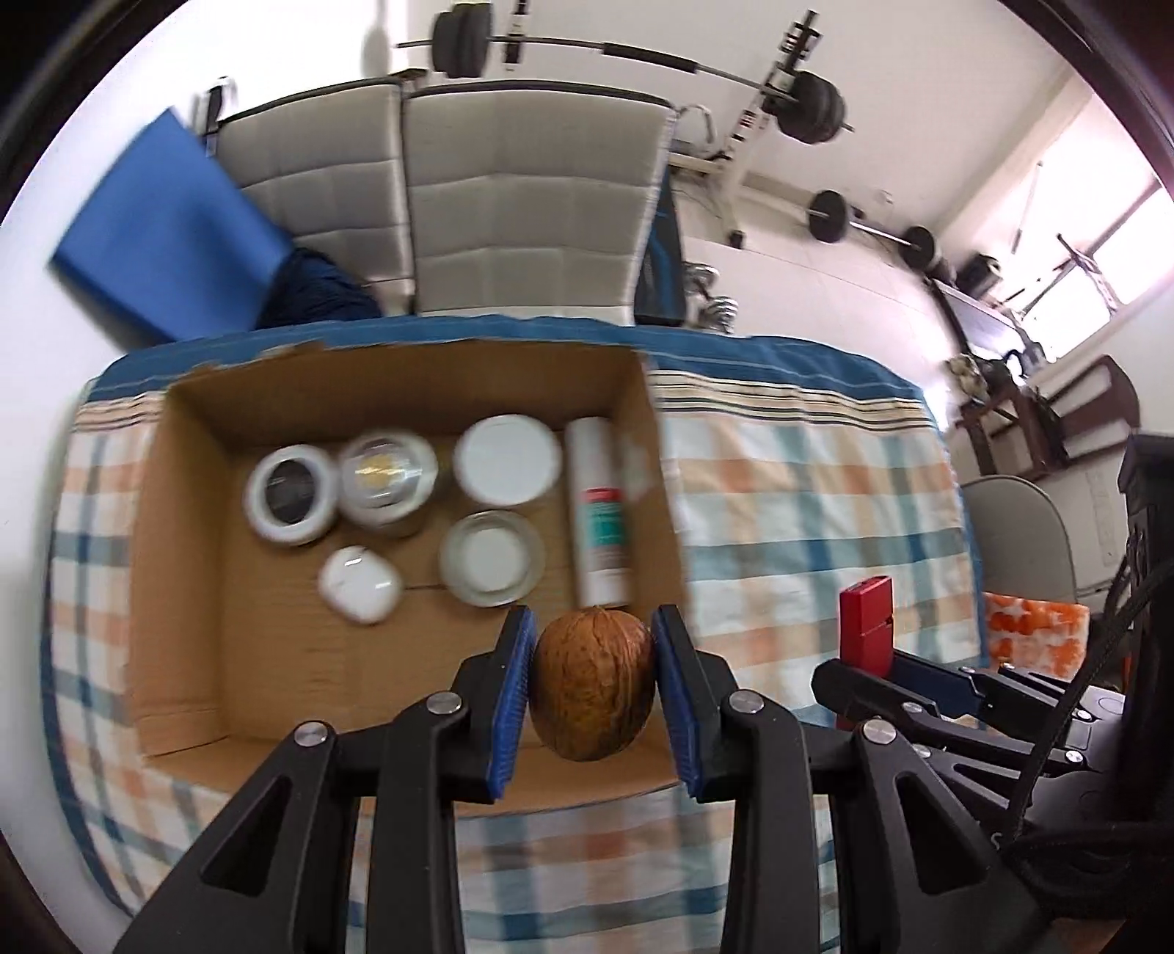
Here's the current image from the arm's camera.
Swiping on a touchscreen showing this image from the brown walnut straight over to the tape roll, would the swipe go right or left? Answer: left
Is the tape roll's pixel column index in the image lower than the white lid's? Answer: yes
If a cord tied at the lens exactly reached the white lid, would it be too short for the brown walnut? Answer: no
